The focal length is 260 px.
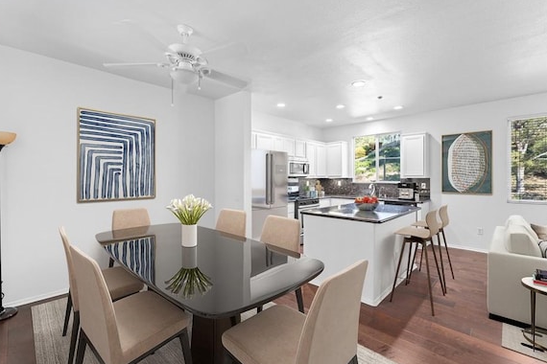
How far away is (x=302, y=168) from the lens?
5784 millimetres

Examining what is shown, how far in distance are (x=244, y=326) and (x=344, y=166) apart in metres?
5.40

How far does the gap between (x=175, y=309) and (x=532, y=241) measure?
9.83 ft

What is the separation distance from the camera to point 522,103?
4208mm

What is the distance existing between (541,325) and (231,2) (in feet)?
11.9

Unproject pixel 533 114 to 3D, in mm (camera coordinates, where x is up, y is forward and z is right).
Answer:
(1075, 4117, 4122)

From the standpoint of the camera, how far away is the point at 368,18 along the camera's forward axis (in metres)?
2.12

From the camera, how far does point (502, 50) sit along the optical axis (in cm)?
263

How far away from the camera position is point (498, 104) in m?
4.42

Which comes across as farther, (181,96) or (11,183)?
(181,96)

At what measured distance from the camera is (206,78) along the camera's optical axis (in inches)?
135

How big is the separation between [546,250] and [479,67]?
2099 mm

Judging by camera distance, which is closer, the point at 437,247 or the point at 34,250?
the point at 34,250

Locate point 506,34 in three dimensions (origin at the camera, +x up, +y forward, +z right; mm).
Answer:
(1335, 2341, 2109)

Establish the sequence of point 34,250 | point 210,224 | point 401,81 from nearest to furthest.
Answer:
point 34,250 < point 401,81 < point 210,224

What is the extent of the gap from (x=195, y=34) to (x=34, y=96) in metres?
1.90

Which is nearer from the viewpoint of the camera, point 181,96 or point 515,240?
point 515,240

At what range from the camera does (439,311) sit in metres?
2.61

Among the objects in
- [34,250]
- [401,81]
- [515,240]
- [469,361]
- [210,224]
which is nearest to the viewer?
[469,361]

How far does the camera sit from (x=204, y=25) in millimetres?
2237

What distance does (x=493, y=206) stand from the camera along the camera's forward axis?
14.8 ft

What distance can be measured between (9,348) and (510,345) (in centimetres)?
390

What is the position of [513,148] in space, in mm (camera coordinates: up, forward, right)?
(554, 4350, 4020)
